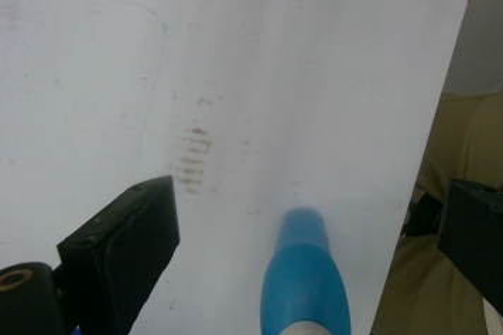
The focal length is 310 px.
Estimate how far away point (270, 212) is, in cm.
33.5
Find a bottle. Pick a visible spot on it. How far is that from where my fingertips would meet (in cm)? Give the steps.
Where the fingertips would meet: at (303, 190), depth ≈ 11.4 cm
Bottle: at (303, 281), depth ≈ 17.3 cm
Forward = object depth - fingertip depth = 17.3 - 11.4 = 5.9 cm
Right of the fingertips ≈ 0.5 cm
Down from the fingertips ≈ 5.6 cm
Straight-line distance = √(forward² + right² + down²) = √(5.9² + 0.5² + 5.6²) = 8.1 cm
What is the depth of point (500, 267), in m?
0.074
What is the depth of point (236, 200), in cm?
33.7
